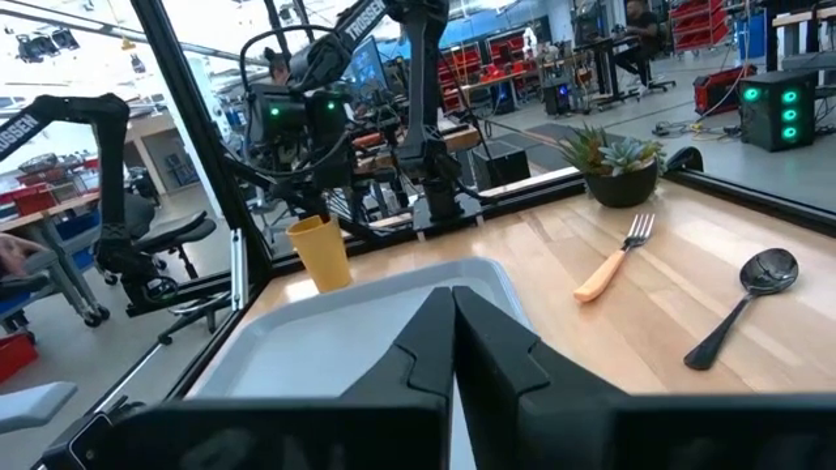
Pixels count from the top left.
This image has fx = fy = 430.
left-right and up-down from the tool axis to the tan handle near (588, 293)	right 169 mm; down 158 mm
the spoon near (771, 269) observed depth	387 mm
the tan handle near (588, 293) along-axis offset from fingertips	301 mm
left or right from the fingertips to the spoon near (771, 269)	right
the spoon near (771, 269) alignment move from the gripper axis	right 315 mm; down 110 mm
